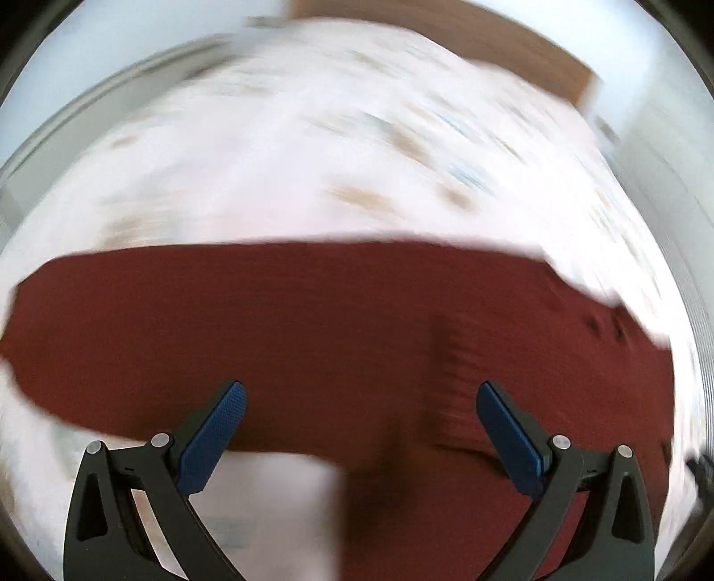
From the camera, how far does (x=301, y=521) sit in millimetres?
133

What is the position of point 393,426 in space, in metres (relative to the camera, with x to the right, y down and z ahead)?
(0.022, 0.081, 0.167)

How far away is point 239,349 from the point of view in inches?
6.83

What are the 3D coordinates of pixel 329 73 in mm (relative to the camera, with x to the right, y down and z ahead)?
(-83, -632, 560)

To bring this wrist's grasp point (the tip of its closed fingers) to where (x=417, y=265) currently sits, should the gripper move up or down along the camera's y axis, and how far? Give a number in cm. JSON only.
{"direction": "up", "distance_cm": 6.6}

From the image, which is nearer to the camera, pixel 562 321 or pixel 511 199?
pixel 562 321

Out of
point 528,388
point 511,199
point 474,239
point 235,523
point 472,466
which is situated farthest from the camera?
point 511,199

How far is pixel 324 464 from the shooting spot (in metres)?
0.155

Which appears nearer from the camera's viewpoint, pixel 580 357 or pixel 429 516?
pixel 429 516

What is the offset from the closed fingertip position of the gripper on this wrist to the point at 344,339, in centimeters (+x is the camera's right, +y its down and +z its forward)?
(-1.0, -0.9, 6.0)

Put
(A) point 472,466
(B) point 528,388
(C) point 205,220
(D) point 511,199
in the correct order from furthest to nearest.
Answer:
(D) point 511,199
(C) point 205,220
(B) point 528,388
(A) point 472,466

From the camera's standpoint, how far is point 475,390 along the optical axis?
0.614 ft

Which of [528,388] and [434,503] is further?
[528,388]

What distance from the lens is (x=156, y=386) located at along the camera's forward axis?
147 mm

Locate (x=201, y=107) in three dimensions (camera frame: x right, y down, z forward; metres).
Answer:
(-0.315, -0.386, 0.376)

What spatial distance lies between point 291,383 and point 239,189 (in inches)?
8.57

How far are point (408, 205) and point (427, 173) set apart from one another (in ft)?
0.284

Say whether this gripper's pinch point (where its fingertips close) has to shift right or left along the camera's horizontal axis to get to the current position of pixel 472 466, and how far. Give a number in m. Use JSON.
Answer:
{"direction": "right", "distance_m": 0.081}

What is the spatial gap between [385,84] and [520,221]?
21.01 inches

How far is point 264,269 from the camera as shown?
20.7cm

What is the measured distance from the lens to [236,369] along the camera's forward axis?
6.56 inches

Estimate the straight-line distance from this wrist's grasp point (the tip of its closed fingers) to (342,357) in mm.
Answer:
54

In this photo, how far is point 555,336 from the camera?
0.225 meters

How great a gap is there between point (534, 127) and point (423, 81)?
422 millimetres

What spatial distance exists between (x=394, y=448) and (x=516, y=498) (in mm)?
116

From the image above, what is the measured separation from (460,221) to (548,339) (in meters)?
0.163

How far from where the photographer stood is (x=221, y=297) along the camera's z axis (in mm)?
189
